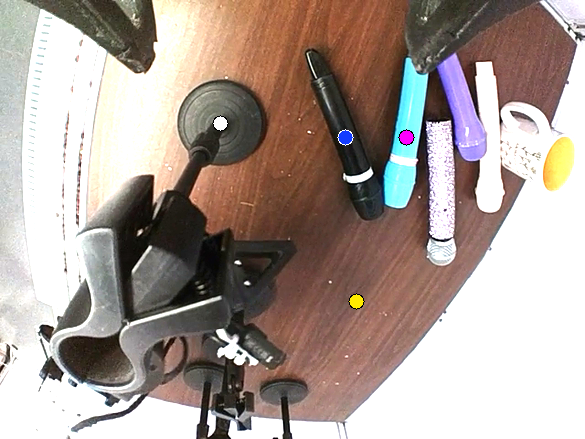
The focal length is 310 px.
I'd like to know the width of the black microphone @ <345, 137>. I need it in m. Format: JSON {"answer_m": 0.033}
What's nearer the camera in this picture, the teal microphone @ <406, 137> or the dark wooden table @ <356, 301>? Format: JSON {"answer": "teal microphone"}
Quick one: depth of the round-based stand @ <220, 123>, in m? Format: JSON {"answer_m": 0.349}
